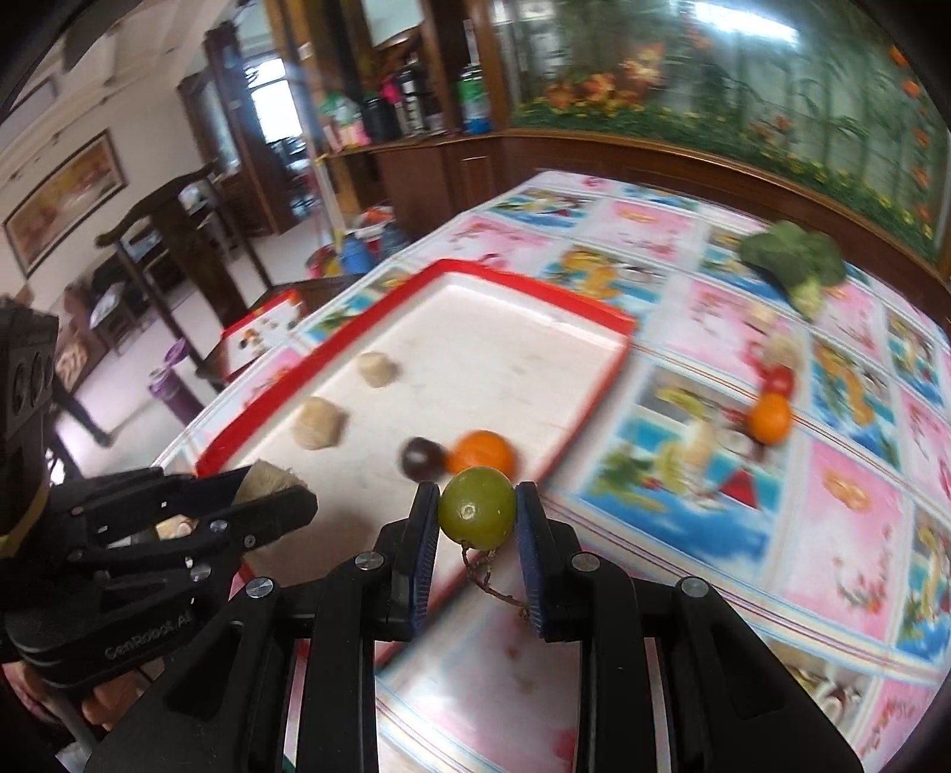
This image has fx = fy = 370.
If the arm must stay on the far side of the small red fruit seen at (x=781, y=381) from the green grape seen at (x=477, y=515), which side of the small red fruit seen at (x=781, y=381) should it be on, right or left? Answer: right
Drag the small red fruit seen at (x=781, y=381) horizontally toward the nearest side edge of the frame. Which of its sides is at the back, left or right? Answer: left
Would an on-camera flash light the small red fruit seen at (x=781, y=381) less strongly than the green grape seen at (x=477, y=515)? Answer: yes
In a top-to-bottom list of what's in the photo, would the green grape seen at (x=477, y=515) be placed after the small red fruit seen at (x=781, y=381)? Answer: yes
